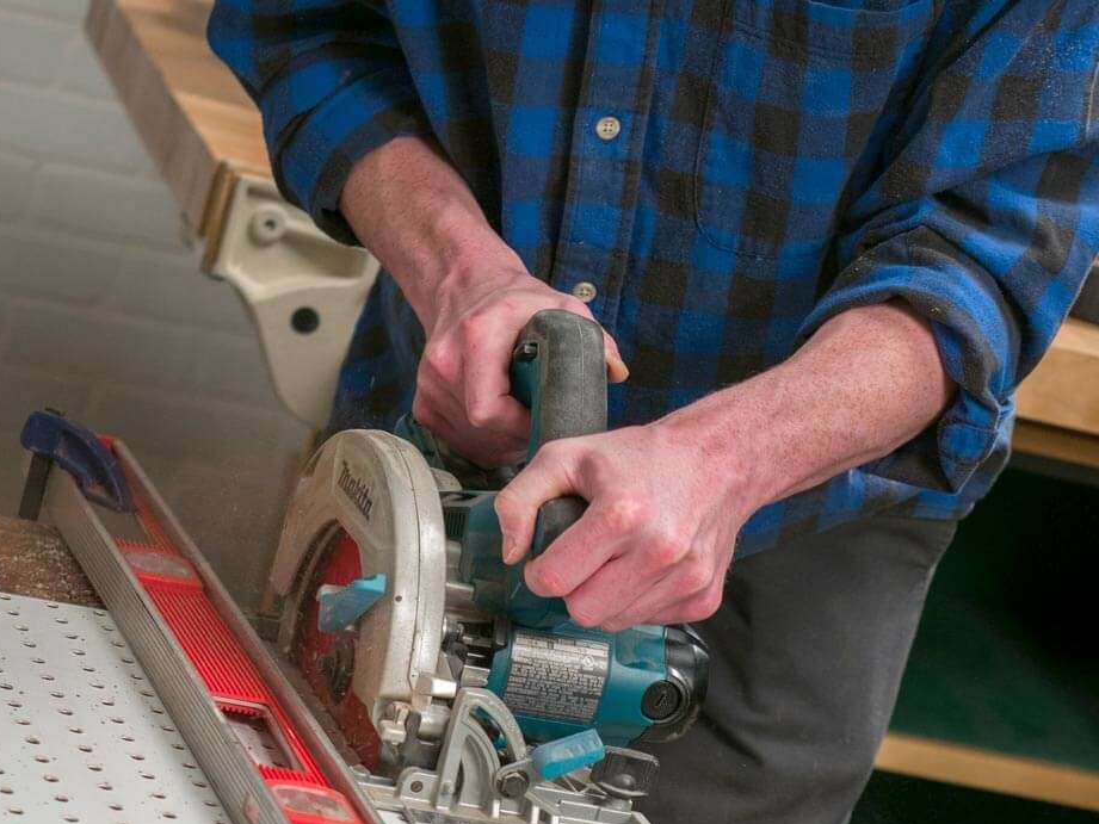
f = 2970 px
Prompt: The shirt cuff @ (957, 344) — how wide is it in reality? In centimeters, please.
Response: Approximately 12.9 cm

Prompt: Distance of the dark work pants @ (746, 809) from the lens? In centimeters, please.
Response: Approximately 182.1 cm

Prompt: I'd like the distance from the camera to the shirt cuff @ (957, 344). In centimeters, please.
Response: Approximately 151.7 cm

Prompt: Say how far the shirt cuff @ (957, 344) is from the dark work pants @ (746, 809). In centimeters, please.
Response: Approximately 39.8 cm

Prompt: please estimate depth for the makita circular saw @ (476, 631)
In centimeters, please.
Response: Approximately 145.8 cm

